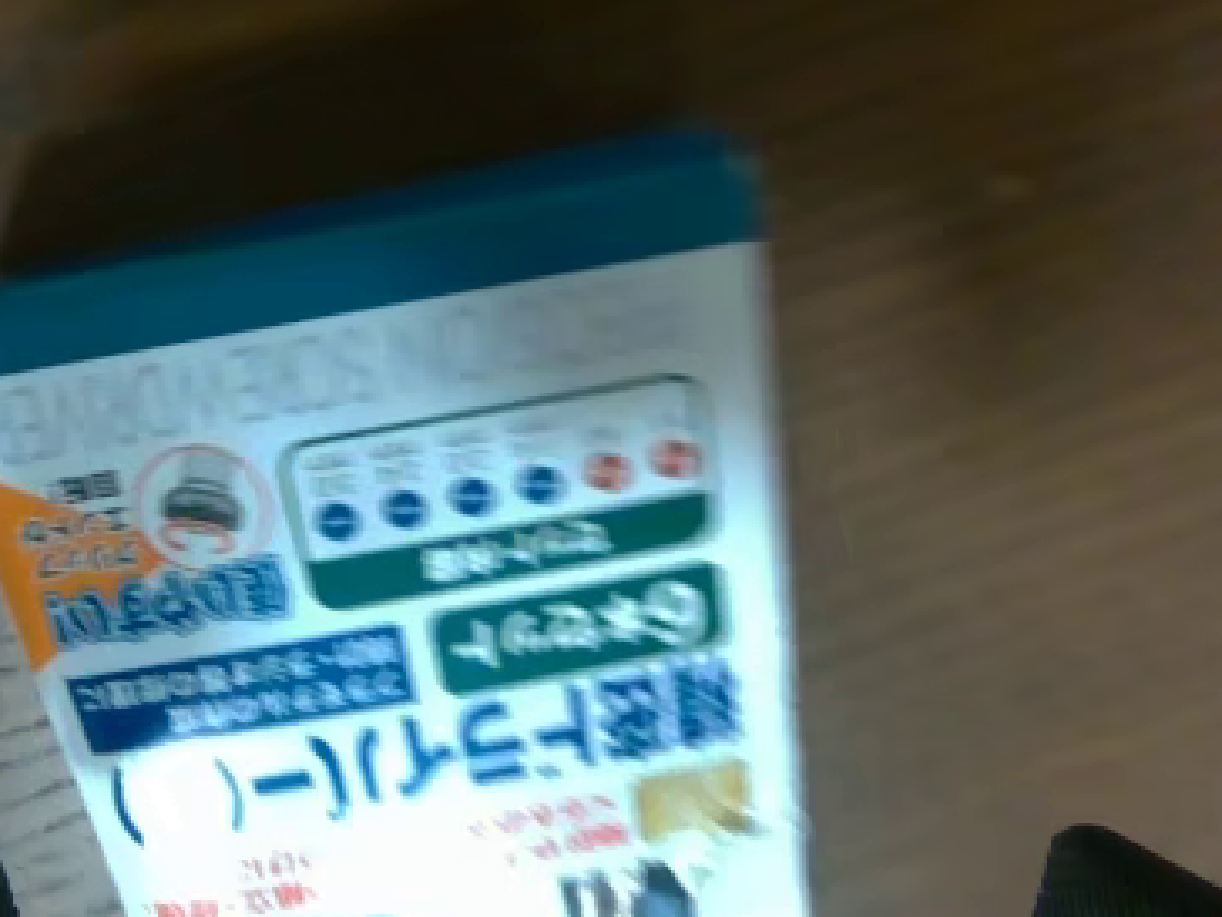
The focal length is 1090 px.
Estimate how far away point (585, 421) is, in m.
0.097
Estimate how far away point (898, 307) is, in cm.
11.7
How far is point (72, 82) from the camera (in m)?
0.107
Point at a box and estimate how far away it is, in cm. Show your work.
Position in the image: (360, 441)
Endpoints: (42, 694), (787, 625)
Size in the image = √((787 - 42)² + (694 - 625)²) = 748 px
Actual size ≈ 7.2 cm
Distance = focal length × actual size / size in the image = 1090 × 7.2 / 748 = 10.5 cm
